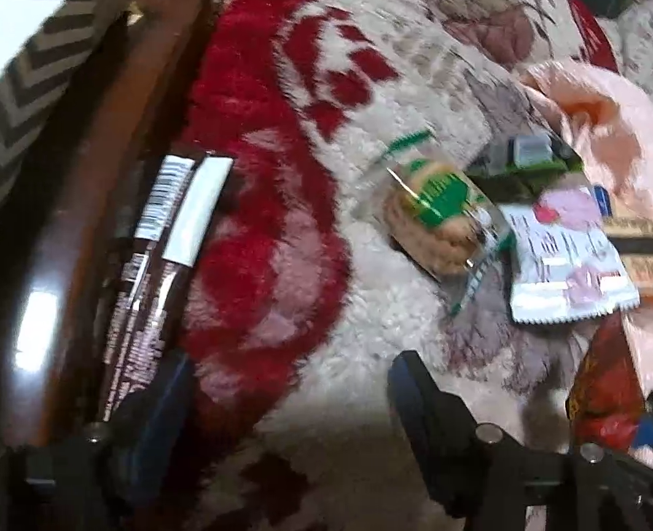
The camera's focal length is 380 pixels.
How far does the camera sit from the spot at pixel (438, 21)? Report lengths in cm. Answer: Its depth is about 30.4 cm.
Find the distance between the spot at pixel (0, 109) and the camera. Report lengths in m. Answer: Around 0.061 m.
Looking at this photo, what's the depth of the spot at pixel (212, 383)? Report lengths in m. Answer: Approximately 0.109 m.
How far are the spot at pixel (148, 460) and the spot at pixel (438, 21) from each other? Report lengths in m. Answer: That's roughly 0.397 m.
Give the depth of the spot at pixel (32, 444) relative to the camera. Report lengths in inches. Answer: 2.7 in.
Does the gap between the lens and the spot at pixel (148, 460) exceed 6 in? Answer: No
